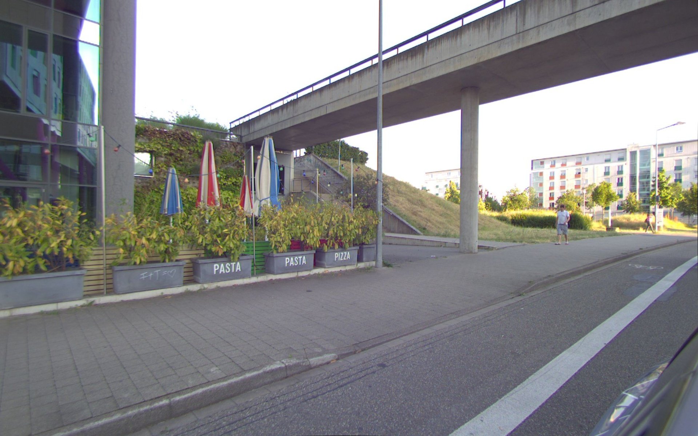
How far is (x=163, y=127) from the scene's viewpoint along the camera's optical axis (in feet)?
61.0

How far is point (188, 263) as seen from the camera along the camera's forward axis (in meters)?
6.64

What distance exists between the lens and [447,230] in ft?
63.2

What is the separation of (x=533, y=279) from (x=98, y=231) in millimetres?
7827

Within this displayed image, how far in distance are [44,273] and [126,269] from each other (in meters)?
0.97

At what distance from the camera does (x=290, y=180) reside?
2398 centimetres

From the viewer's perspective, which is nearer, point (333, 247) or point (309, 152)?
point (333, 247)

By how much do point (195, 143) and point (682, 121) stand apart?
1421 inches

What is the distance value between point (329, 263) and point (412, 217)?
14.5m

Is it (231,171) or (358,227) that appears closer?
(358,227)

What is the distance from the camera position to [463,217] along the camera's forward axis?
40.8 ft

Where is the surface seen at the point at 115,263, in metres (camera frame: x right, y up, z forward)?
(-3.57, -0.75, 5.62)

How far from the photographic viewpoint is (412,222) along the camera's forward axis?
21.1 meters

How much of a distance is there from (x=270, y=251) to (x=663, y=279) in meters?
8.80

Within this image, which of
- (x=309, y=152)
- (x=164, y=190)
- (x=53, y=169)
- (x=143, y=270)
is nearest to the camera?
(x=143, y=270)

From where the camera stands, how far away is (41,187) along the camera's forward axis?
1154 cm

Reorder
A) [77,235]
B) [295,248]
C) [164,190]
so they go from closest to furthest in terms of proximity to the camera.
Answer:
[77,235] < [295,248] < [164,190]

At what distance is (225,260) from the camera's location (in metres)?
6.59

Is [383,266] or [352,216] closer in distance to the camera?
[352,216]

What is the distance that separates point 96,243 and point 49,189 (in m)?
8.68

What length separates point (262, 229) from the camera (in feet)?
23.9

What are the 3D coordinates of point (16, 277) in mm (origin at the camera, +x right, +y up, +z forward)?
(-4256, -795, 4683)

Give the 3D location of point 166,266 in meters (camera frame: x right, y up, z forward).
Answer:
(-2.91, -0.83, 5.91)
